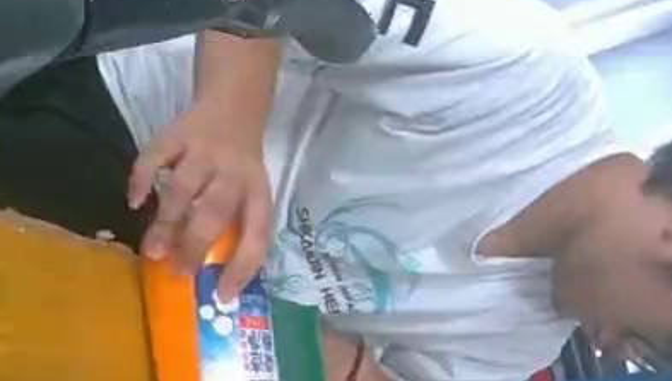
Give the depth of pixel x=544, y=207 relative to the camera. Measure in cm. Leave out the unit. 72.1
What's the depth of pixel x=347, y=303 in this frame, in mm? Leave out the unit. 792
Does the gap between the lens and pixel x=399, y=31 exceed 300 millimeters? yes
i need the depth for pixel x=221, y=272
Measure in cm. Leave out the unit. 46.3
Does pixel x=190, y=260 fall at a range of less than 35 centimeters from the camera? no
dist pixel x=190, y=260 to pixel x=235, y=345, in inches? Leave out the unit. 2.4
